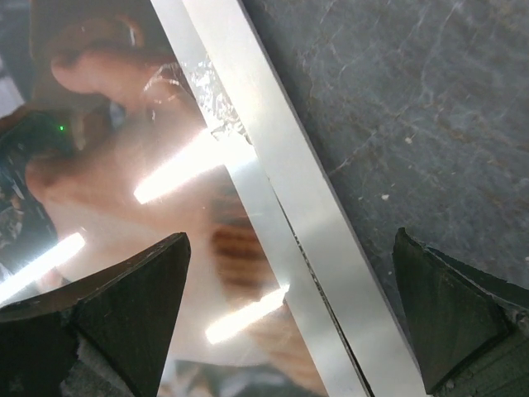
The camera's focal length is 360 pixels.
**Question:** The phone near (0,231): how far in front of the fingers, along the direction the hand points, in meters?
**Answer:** 0.024 meters

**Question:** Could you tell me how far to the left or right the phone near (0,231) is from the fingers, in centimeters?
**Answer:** 15.4 centimeters to the left

